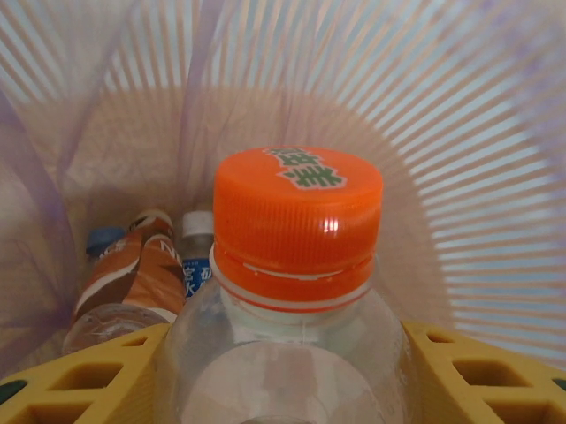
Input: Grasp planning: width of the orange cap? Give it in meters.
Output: 0.029 meters
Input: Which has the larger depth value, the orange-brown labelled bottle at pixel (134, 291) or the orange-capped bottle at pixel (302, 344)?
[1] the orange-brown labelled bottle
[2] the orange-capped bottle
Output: [1]
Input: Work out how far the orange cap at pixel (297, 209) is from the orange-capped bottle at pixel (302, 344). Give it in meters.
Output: 0.026 meters
